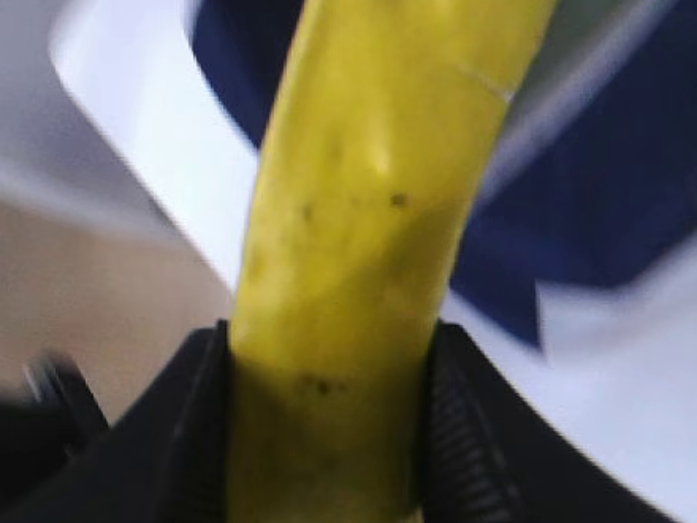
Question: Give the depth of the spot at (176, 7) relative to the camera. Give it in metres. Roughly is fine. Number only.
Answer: 0.60

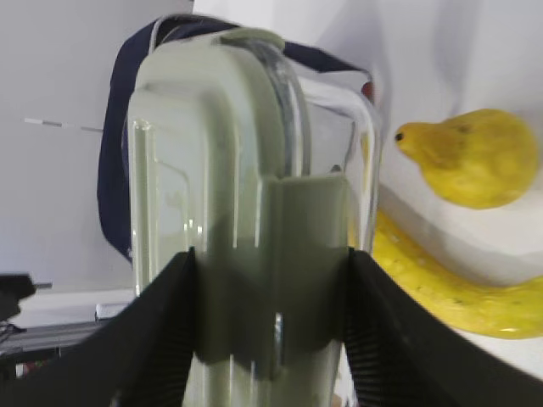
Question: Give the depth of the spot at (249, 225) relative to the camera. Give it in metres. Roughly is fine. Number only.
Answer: 0.10

